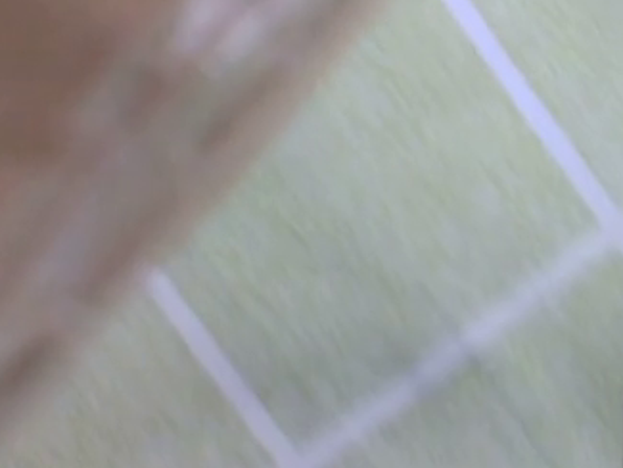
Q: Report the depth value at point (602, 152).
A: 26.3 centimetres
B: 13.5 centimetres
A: B
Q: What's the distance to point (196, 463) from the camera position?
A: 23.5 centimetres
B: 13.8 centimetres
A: B
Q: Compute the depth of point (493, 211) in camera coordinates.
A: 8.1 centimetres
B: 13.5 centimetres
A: B
